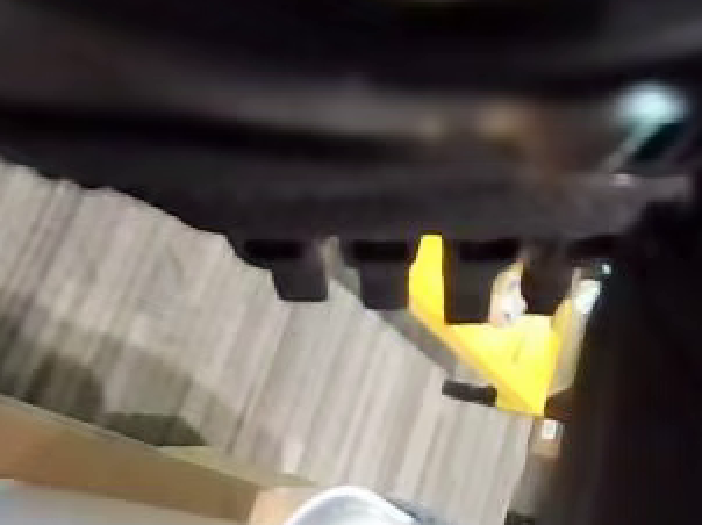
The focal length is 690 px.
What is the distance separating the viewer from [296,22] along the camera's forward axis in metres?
0.050

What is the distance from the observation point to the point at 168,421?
2.841 ft

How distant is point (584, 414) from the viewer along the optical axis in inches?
2.35

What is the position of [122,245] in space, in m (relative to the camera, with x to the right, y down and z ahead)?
(-0.250, -0.015, 0.804)

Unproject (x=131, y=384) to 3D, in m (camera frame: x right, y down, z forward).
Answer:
(-0.253, 0.144, 0.819)

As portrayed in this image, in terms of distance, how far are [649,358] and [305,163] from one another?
3.1cm

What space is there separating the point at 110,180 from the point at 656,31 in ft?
0.148

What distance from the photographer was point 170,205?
0.069 meters

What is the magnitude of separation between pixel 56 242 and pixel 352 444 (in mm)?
640

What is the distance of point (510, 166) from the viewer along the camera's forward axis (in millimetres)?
54

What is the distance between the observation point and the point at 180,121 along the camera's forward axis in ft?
0.180

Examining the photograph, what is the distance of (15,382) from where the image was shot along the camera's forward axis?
70.6 cm

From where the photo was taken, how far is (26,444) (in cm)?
48.8

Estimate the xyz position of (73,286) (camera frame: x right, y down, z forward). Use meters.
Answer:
(-0.287, 0.029, 0.759)

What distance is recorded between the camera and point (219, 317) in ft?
3.034

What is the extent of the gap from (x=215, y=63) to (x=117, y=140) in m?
0.012
